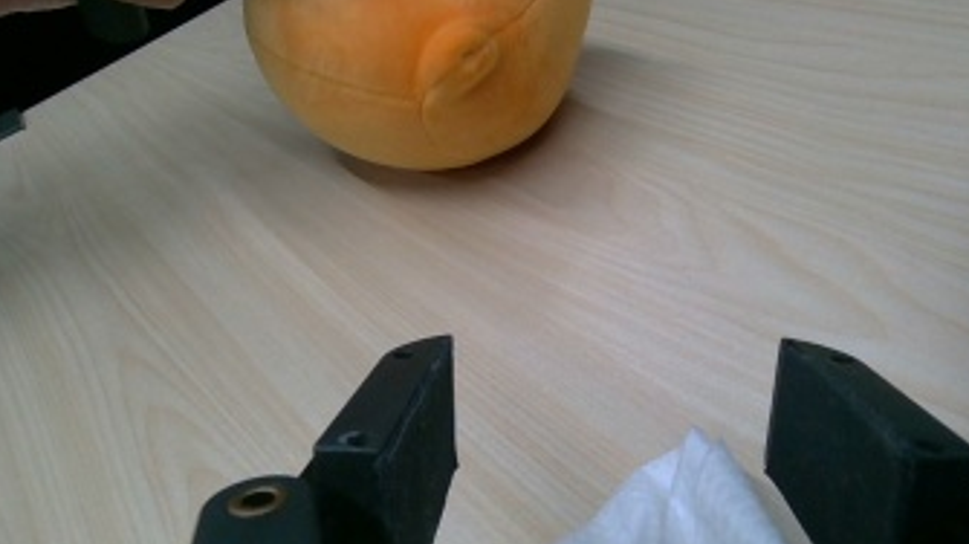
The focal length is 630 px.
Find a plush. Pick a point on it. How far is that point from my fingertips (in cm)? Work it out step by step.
Where the fingertips would meet: pixel (601, 372), depth ≈ 11.2 cm
Plush: pixel (423, 73), depth ≈ 21.6 cm
Forward = object depth - fingertip depth = 21.6 - 11.2 = 10.4 cm
Right of the fingertips ≈ -5.3 cm
Down from the fingertips ≈ -9.6 cm
Distance = √(forward² + right² + down²) = √(10.4² + (-5.3)² + (-9.6)²) = 15.1 cm
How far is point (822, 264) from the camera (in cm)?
19.9
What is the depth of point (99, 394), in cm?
24.1
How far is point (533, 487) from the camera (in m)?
0.17
